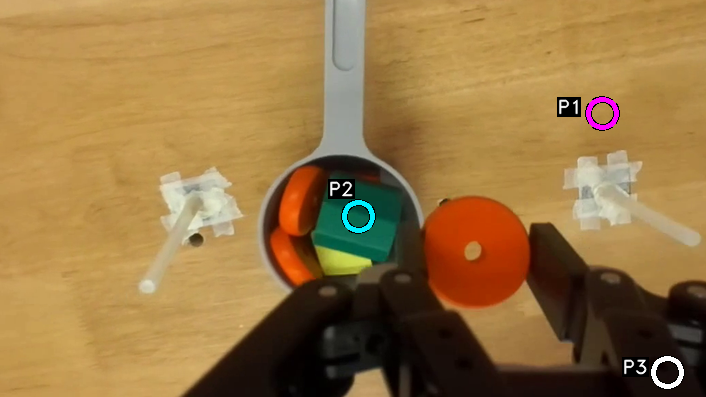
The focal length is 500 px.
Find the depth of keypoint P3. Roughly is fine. 8 cm.
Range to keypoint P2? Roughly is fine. 24 cm.
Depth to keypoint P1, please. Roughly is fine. 30 cm.
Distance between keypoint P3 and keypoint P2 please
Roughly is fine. 17 cm.
